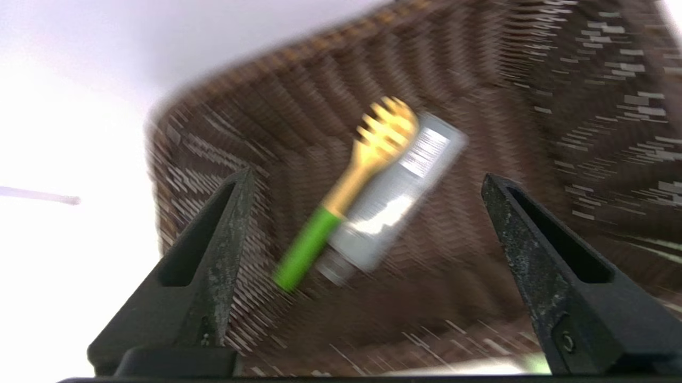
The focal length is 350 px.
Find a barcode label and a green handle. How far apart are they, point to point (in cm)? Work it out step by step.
Barcode label: pixel (420, 158), depth: about 25.9 cm
Green handle: pixel (309, 243), depth: about 26.7 cm
Offset in the image plane: about 10.7 cm
Depth offset = 26.7 - 25.9 = 0.8 cm
Total distance = sqrt(offset in the image plane^2 + depth offset^2) = sqrt(10.7^2 + 0.8^2) = 10.7 cm
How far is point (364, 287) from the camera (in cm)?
26.1
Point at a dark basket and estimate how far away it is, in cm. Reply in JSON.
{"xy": [547, 75], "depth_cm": 22.5}
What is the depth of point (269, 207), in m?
0.305
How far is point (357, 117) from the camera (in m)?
0.276
